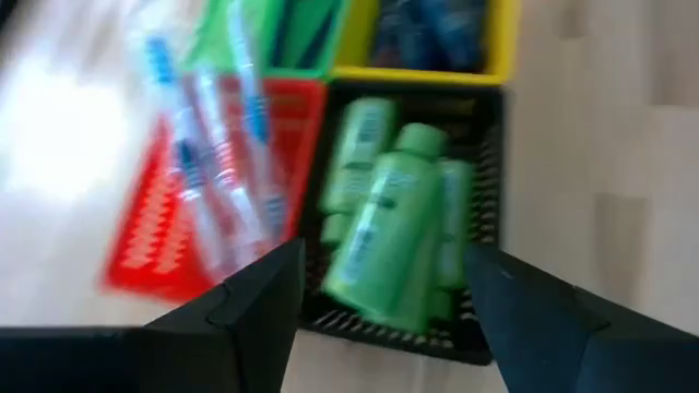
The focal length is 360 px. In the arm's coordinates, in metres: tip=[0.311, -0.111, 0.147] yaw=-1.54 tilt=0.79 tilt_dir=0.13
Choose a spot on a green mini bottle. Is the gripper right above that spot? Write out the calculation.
Green mini bottle: pixel (369, 269)
Where the gripper would land: (388, 303)
Offset right in the picture ≈ -0.009 m
Offset up in the picture ≈ 0.016 m
Picture right, in the arm's axes = (cos(yaw), sin(yaw)) = (cos(-1.54), sin(-1.54)) = (0.031, -1.000)
Picture up, in the arm's axes = (-sin(yaw), cos(yaw)) = (1.000, 0.031)
Move = offset right · picture right + offset up · picture up = -0.009 · (0.031, -1.000) + 0.016 · (1.000, 0.031) = (0.016, 0.009) m
New position = tip + move = (0.311, -0.111) + (0.016, 0.009) = (0.327, -0.102) m
Distance to move = √(0.016² + 0.009²) = 0.018 m
Lined up (within 0.02 m)? 0.018 < 0.02, so yes
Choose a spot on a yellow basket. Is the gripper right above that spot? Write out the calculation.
Yellow basket: pixel (351, 69)
Where the gripper would land: (388, 303)
Offset right in the picture ≈ -0.018 m
Offset up in the picture ≈ 0.155 m
Picture right, in the arm's axes = (cos(yaw), sin(yaw)) = (cos(-1.54), sin(-1.54)) = (0.031, -1.000)
Picture up, in the arm's axes = (-sin(yaw), cos(yaw)) = (1.000, 0.031)
Move = offset right · picture right + offset up · picture up = -0.018 · (0.031, -1.000) + 0.155 · (1.000, 0.031) = (0.154, 0.023) m
New position = tip + move = (0.311, -0.111) + (0.154, 0.023) = (0.465, -0.088) m
Distance to move = √(0.154² + 0.023²) = 0.156 m
Lined up (within 0.02 m)? 0.156 ≥ 0.02, so no
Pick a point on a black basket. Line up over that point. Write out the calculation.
Black basket: pixel (462, 109)
Where the gripper would land: (388, 303)
Offset right in the picture ≈ 0.055 m
Offset up in the picture ≈ 0.124 m
Picture right, in the arm's axes = (cos(yaw), sin(yaw)) = (cos(-1.54), sin(-1.54)) = (0.031, -1.000)
Picture up, in the arm's axes = (-sin(yaw), cos(yaw)) = (1.000, 0.031)
Move = offset right · picture right + offset up · picture up = 0.055 · (0.031, -1.000) + 0.124 · (1.000, 0.031) = (0.126, -0.051) m
New position = tip + move = (0.311, -0.111) + (0.126, -0.051) = (0.437, -0.162) m
Distance to move = √(0.126² + (-0.051)²) = 0.136 m
Lined up before moving (within 0.02 m)? 0.136 ≥ 0.02, so no
